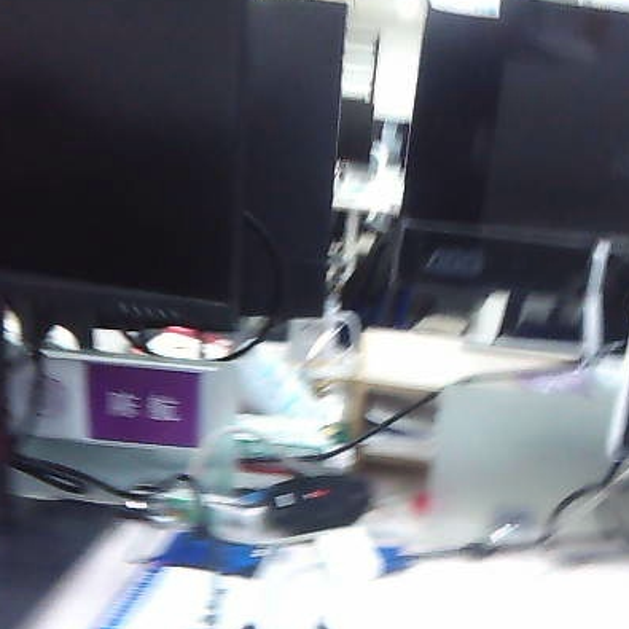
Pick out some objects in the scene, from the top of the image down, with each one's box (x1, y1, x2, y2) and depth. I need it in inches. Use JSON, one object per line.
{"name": "black cable", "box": [217, 212, 287, 361], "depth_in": 29.5}
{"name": "black cable", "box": [10, 452, 142, 500], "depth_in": 27.9}
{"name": "black cable", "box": [541, 459, 624, 541], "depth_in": 28.5}
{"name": "blue plastic object", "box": [151, 532, 264, 576], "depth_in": 24.8}

